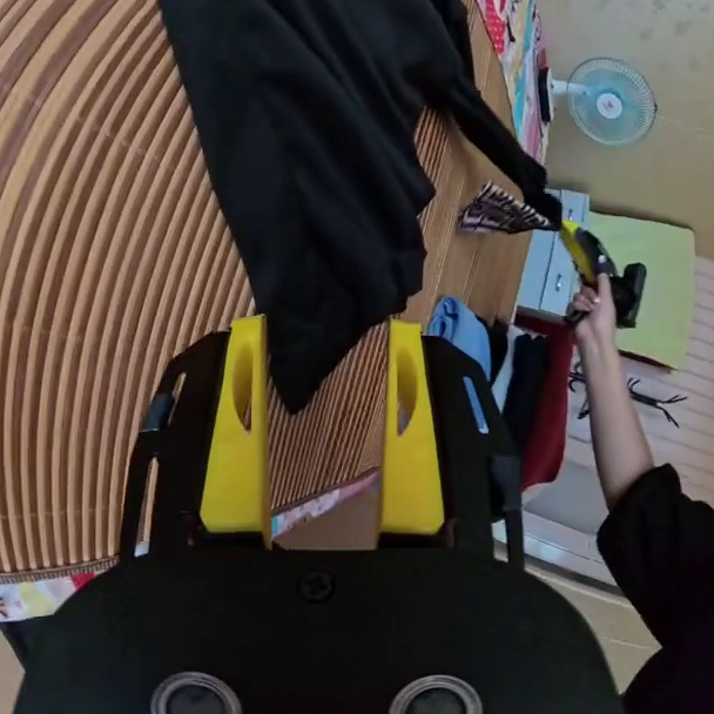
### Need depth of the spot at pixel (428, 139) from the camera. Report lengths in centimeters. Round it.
36cm

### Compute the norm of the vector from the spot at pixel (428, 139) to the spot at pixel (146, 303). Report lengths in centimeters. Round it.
38cm

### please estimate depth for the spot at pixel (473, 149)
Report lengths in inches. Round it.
19in

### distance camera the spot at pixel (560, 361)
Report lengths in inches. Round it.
26in

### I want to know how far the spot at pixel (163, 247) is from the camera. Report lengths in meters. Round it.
0.15m

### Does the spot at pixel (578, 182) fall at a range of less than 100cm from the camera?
Nope

